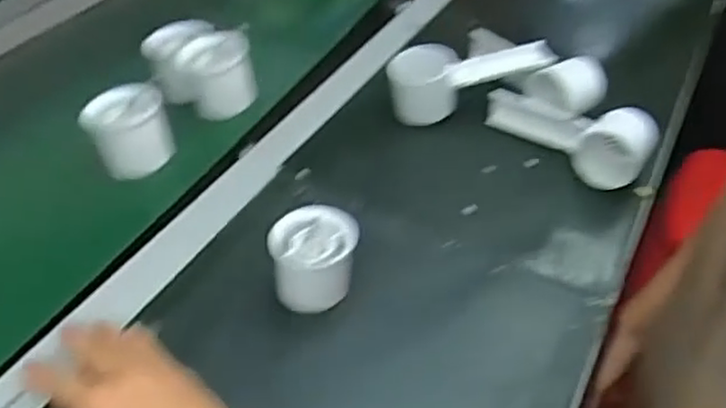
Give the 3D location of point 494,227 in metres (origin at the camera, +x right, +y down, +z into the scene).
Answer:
(0.113, 0.020, 0.596)

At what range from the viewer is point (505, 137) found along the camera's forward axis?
27.07 inches

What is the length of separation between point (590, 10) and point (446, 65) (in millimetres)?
724

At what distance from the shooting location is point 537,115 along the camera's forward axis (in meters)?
0.673

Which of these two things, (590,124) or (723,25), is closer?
(590,124)

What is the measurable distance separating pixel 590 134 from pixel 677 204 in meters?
0.521

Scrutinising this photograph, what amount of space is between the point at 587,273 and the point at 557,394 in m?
0.110

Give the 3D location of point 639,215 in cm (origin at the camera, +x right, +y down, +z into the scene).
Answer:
(25.5, 1.0, 62.7)

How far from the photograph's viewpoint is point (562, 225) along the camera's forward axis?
59.4cm

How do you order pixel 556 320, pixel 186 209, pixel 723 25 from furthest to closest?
pixel 723 25, pixel 186 209, pixel 556 320

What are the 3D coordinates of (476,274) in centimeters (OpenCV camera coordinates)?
(9.3, 5.8, 56.5)

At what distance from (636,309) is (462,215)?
32.2 cm

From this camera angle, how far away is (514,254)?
1.877 feet

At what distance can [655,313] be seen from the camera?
0.757 m

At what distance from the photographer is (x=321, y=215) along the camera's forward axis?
1.716ft

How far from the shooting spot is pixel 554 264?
560mm

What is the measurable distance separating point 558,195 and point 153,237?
0.352 m

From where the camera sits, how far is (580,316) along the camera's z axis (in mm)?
529

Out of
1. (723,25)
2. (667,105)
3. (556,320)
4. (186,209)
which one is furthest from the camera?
(723,25)

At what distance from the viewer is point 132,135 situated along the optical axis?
1.997 feet

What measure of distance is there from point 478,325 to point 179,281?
22.9 centimetres

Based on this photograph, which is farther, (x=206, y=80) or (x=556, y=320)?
(x=206, y=80)

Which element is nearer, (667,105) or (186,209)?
(186,209)
